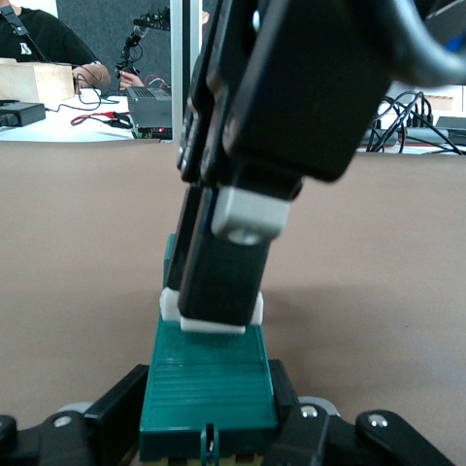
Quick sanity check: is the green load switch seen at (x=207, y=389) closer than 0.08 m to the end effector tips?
Yes
